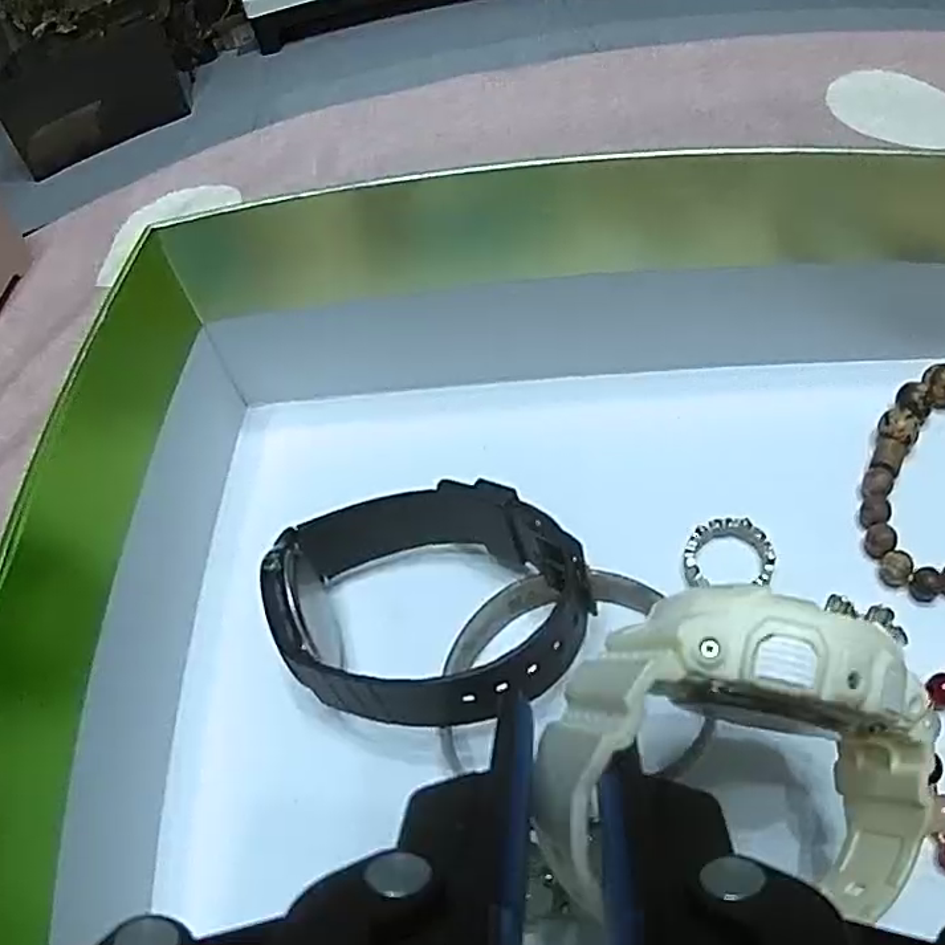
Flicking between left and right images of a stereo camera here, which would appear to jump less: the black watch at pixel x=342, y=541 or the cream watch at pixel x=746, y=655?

the black watch

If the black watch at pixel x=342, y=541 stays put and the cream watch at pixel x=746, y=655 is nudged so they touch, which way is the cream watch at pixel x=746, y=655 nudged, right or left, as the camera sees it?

left

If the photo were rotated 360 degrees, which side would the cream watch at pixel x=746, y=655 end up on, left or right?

right

